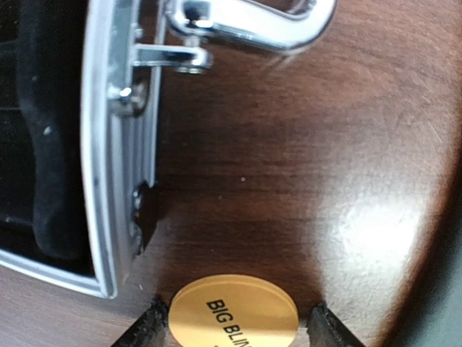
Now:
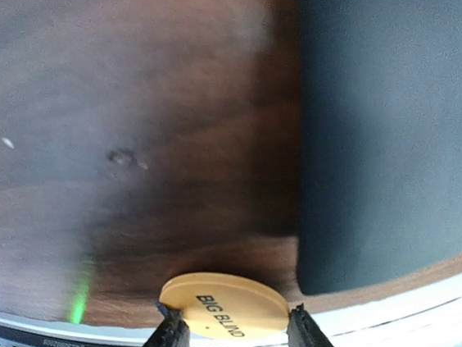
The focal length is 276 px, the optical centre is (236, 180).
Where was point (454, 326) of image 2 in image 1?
out of view
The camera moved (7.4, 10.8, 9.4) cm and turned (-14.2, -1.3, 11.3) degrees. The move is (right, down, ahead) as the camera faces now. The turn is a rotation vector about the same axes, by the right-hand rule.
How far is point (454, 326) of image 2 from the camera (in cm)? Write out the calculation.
Match in image 1: out of view, so can't triangulate
Estimated depth ~ 15.4 cm
